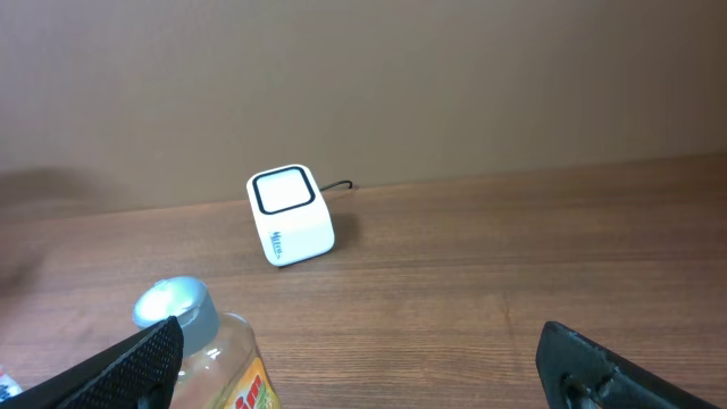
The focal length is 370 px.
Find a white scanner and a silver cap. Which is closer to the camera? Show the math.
White scanner: at (291, 215), depth ≈ 45.1 cm
Silver cap: at (177, 297), depth ≈ 16.0 cm
Comparison: 16.0 < 45.1
Answer: silver cap
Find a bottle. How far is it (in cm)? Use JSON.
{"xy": [223, 381], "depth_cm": 16.9}
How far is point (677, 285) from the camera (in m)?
0.333
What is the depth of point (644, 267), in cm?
35.8
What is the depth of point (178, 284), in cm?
16.5
